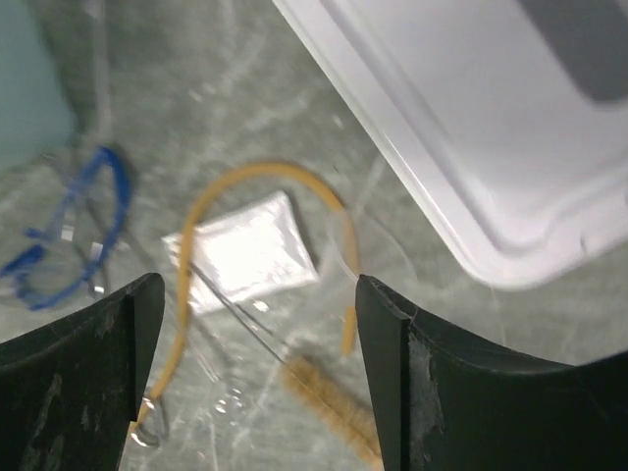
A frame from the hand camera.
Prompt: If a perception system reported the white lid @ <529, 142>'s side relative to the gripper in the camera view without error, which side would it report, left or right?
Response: Right

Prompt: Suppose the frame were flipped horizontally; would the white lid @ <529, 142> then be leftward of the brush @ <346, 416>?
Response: Yes

